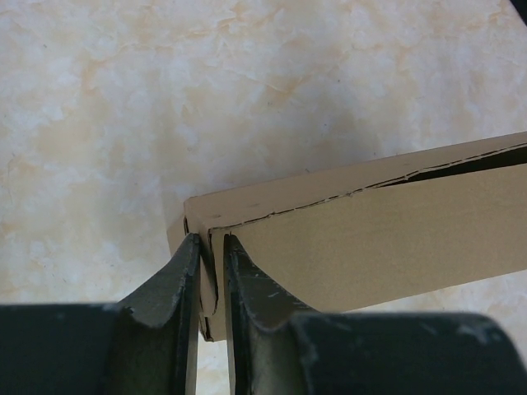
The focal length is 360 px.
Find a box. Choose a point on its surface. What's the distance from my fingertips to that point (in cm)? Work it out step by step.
Where the fingertips would meet: at (213, 244), depth ≈ 14.9 cm
Box: at (380, 230), depth ≈ 18.3 cm
Ahead = object depth − fingertip depth = 18.3 − 14.9 = 3.4 cm
Right of the fingertips ≈ 8.7 cm
Down from the fingertips ≈ -0.2 cm
Distance = √(ahead² + right² + down²) = √(3.4² + 8.7² + (-0.2)²) = 9.3 cm
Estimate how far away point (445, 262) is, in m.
0.189
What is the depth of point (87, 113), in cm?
34.4
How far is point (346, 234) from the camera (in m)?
0.180
